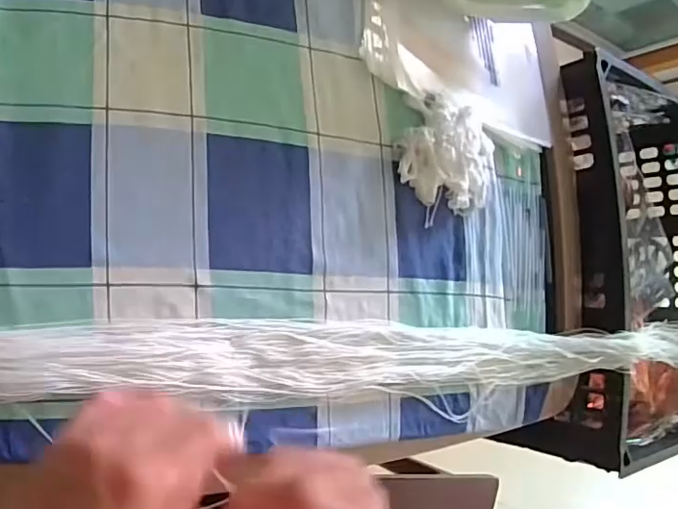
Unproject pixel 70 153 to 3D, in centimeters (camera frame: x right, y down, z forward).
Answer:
(-15.5, -6.4, 32.3)

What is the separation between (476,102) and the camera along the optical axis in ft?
1.69

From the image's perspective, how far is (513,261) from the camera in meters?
0.53

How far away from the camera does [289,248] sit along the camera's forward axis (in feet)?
1.30

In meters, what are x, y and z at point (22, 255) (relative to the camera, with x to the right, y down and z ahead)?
(-0.176, -0.003, 0.299)

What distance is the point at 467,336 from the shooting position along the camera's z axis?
0.47 meters

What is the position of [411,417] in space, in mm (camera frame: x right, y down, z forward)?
(59, 120, 440)

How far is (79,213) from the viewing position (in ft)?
1.06

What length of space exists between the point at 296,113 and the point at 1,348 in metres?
0.25

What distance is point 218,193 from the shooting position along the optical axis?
0.37 metres

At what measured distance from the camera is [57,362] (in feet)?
0.96

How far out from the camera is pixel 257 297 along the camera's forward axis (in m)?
0.38

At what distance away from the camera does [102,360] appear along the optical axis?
0.31 metres

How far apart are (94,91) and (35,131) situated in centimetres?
4.5
